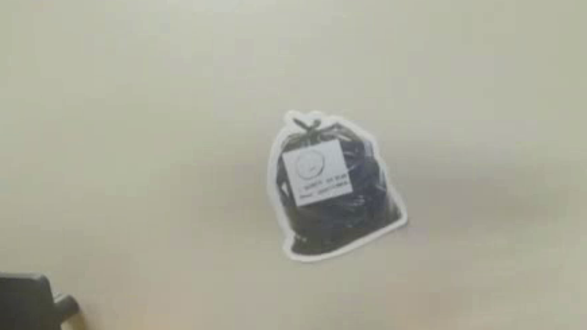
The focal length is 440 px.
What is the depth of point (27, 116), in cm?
14.5
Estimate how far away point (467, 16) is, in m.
0.146
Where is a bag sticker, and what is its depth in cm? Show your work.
Position in the image: (338, 205)
Endpoints: (268, 195), (386, 162)
Apparent span = √((386 - 268)² + (195 - 162)²) = 123 px
Real span ≈ 4.1 cm
Depth = focal length · real span / apparent span = 440 · 4.1 / 123 = 14.7 cm
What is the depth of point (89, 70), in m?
0.145
